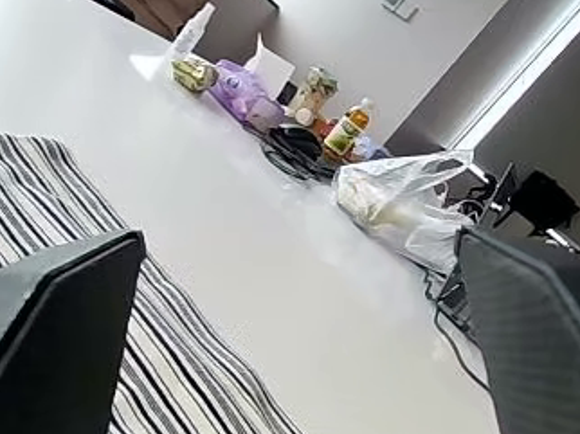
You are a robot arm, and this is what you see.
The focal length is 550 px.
**Work out how far the spot at (27, 227) is from the camera's viewpoint. [inches]**
I'd say 12.4 inches.

**Looking at this photo, what's the depth of the spot at (83, 108) (inches)?**
The camera is 20.6 inches from the spot at (83, 108).

**What is the distance between the spot at (487, 310) and the spot at (22, 294), measured point to point (inches)?**
2.8 inches

**how far away is the spot at (487, 310) from the camera in this shot
[inches]**
Depth: 3.6 inches.

**The spot at (155, 321) — depth (inches)?**
12.6 inches, roughly.

**The spot at (69, 157) or the spot at (22, 294): which one is farther away from the camera?**
the spot at (69, 157)

